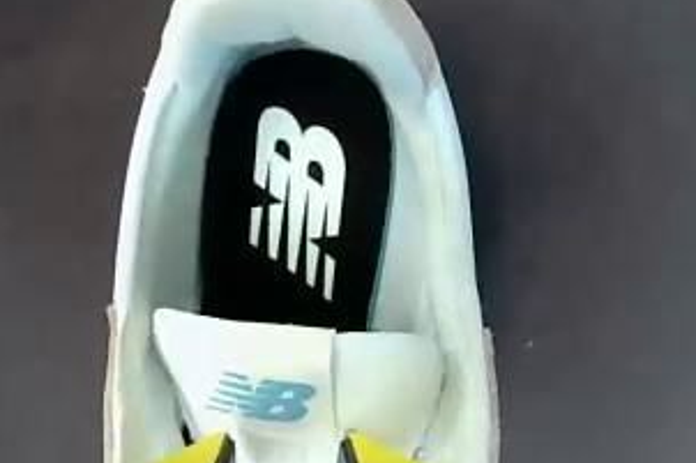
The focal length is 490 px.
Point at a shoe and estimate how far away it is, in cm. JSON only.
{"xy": [293, 312], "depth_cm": 15.5}
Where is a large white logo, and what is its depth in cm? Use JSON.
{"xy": [298, 162], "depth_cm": 14.7}
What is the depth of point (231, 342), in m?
0.10
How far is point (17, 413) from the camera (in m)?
0.22
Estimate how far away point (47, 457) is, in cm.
22.6
